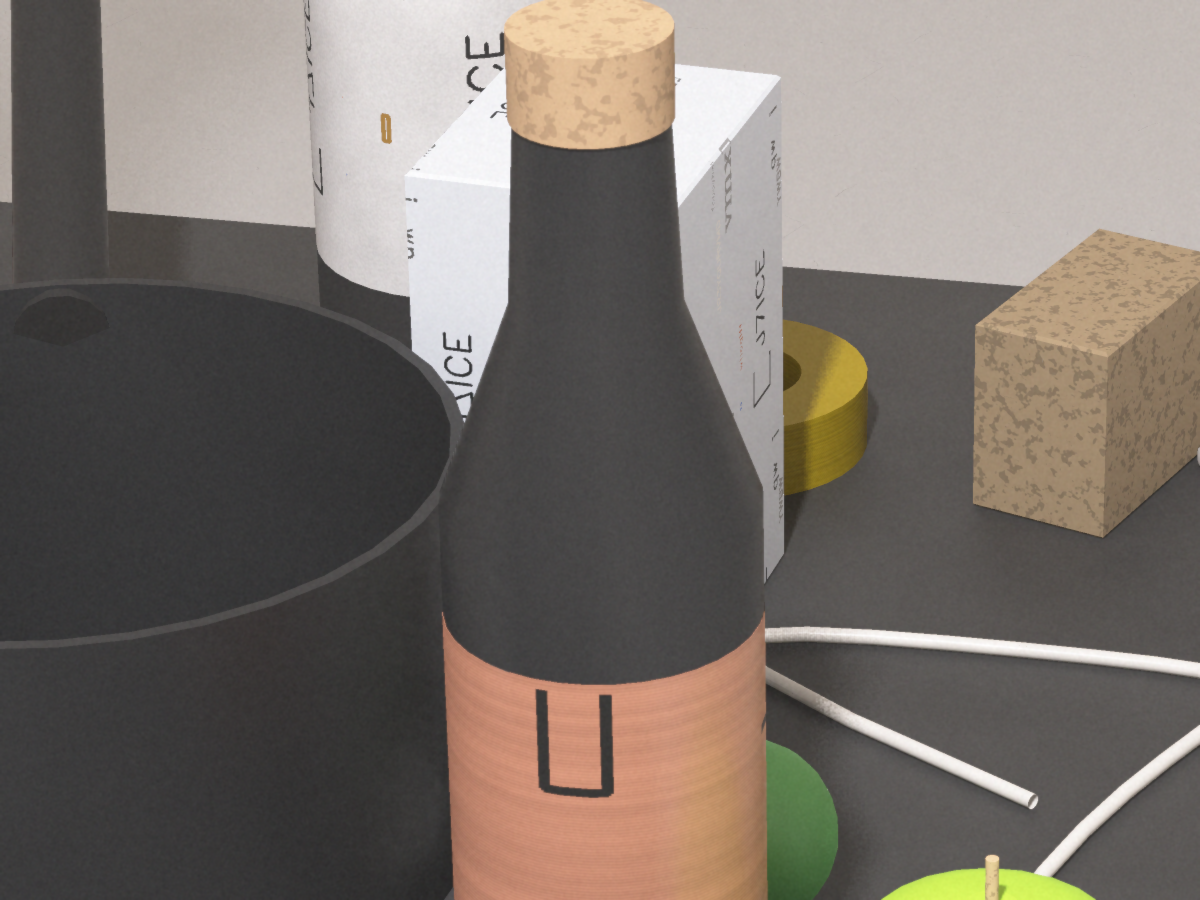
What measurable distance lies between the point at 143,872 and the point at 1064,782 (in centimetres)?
21.9

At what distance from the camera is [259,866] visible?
3.258 ft

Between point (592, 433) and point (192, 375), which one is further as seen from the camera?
point (192, 375)

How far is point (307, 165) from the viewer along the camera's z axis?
327.3 cm

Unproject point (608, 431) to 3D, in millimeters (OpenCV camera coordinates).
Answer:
(2, -3, 883)

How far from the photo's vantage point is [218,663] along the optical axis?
96.7cm

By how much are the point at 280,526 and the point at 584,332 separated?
250 millimetres

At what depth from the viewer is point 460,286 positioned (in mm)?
1090

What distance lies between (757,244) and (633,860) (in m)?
0.25

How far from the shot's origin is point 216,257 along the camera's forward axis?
134.3 cm

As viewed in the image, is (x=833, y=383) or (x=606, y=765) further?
(x=833, y=383)

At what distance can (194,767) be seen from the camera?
3.199 feet

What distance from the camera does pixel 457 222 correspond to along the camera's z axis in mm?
1083

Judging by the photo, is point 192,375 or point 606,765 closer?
point 606,765

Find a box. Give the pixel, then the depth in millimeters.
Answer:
(1089, 384), 1170 millimeters

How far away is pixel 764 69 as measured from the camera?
3.40 meters

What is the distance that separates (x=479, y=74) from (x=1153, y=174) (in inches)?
81.62

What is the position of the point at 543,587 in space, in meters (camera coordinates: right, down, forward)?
(-0.010, 0.025, 0.889)
